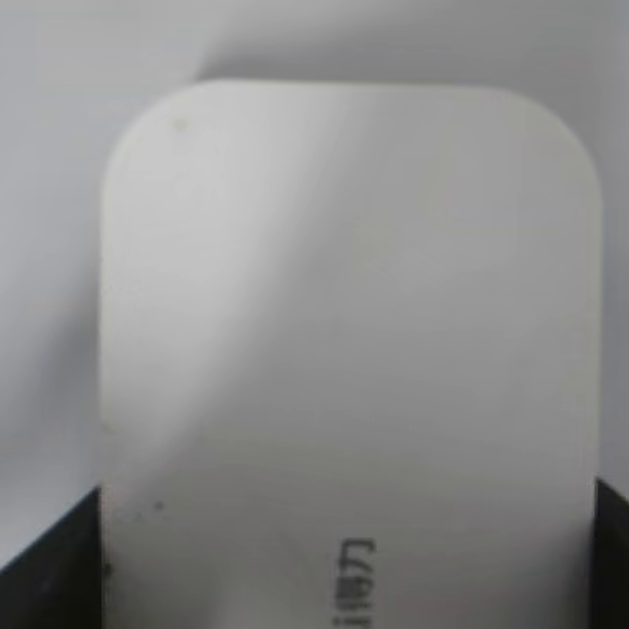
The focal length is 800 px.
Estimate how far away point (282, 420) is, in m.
0.095
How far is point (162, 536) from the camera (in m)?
0.096
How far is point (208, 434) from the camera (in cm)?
9.5
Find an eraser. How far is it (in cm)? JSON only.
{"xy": [351, 328], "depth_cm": 9.5}
